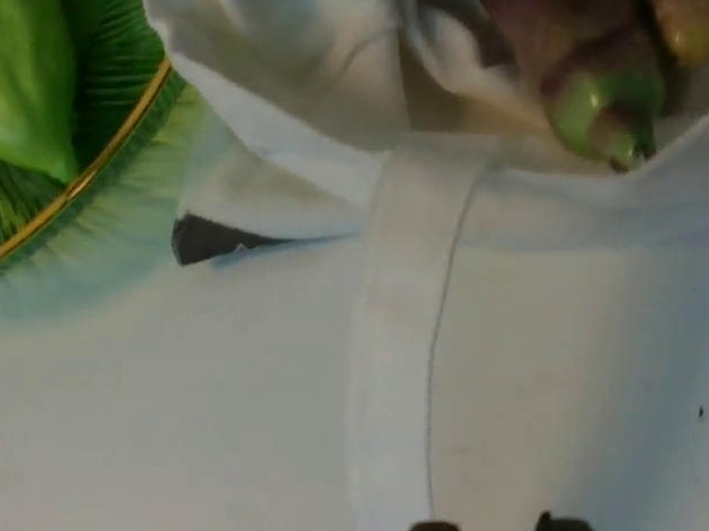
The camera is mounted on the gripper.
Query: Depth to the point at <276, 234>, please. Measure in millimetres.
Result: Approximately 318 millimetres.
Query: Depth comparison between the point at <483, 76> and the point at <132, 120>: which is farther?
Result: The point at <132, 120>.
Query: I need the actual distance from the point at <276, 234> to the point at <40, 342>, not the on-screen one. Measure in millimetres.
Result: Approximately 91 millimetres.
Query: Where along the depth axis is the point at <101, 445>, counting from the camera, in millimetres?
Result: Approximately 326 millimetres.
